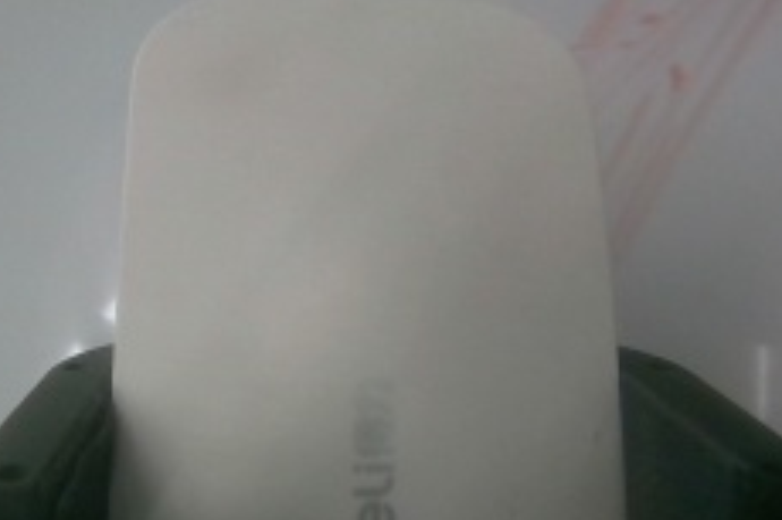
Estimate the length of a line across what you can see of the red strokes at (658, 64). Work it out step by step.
True size ≈ 2.5 cm
Endpoints: (588, 21), (712, 98)
Size in the image = √((712 − 588)² + (98 − 21)²) = 146 px
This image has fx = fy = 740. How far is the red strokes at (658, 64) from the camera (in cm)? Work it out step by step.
Depth = focal length × true size / size in the image = 740 × 2.5 / 146 = 12.7 cm
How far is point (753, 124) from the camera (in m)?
0.128
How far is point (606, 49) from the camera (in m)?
0.128
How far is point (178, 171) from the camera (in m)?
0.091
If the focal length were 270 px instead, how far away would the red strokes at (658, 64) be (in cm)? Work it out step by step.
Depth = focal length × true size / size in the image = 270 × 2.5 / 146 = 4.6 cm
